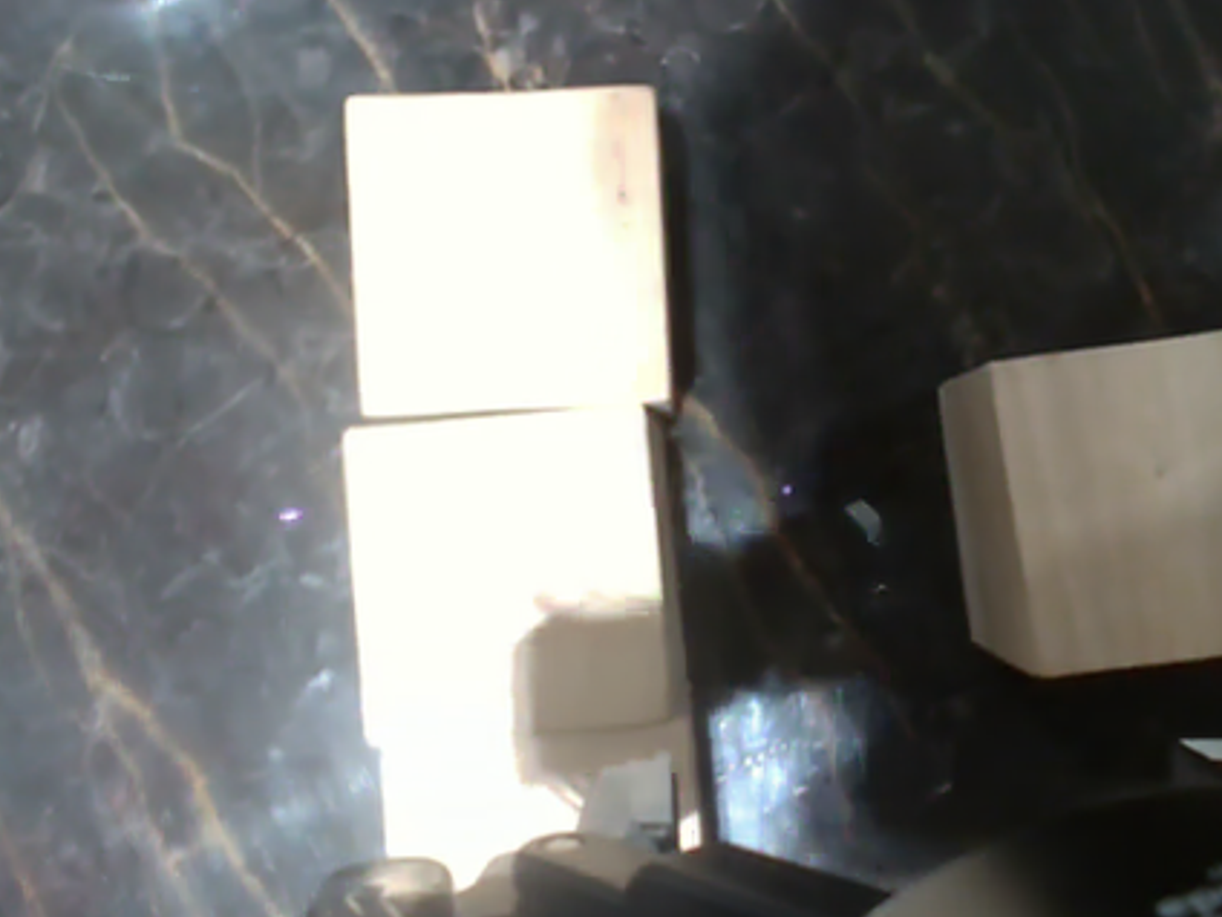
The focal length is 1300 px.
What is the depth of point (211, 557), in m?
0.303
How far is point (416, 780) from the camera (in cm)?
24.4
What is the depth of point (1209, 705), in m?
0.302
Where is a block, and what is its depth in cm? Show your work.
Location: (1148, 555)
Endpoints: (1120, 348), (1162, 662)
Apparent size = sqrt((1162 - 1120)**2 + (662 - 348)**2) = 317 px
True size ~ 5.9 cm
Depth = focal length * true size / apparent size = 1300 * 5.9 / 317 = 24.2 cm
